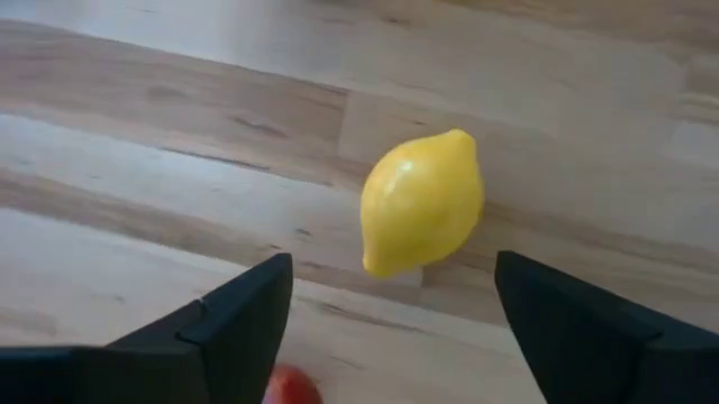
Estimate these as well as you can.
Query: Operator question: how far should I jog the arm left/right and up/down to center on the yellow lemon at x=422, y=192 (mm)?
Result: 9 mm to the right, then 14 mm up
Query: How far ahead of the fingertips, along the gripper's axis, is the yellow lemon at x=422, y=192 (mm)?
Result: 27 mm
